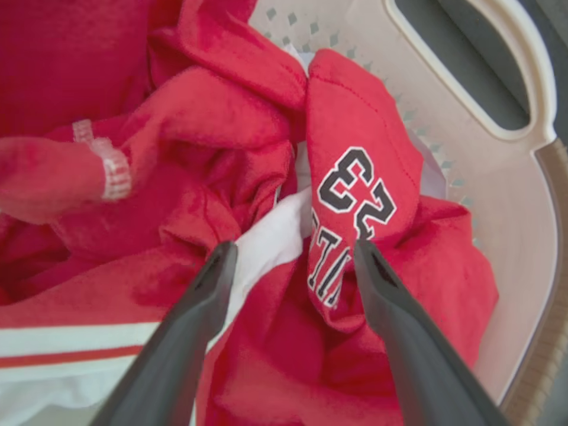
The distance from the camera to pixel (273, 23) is 17 centimeters.
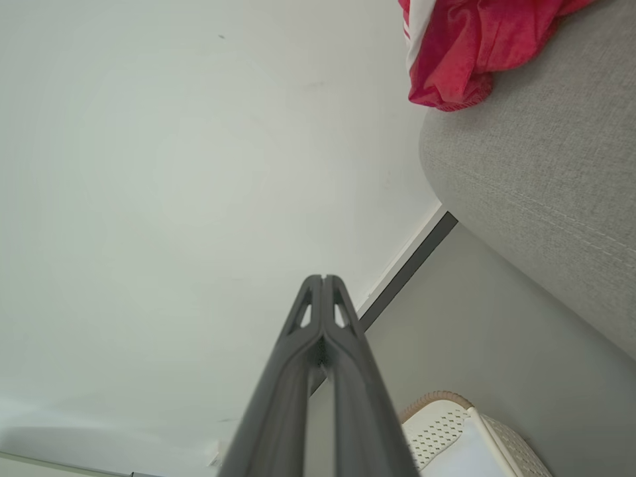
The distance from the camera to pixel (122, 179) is 61 centimeters.
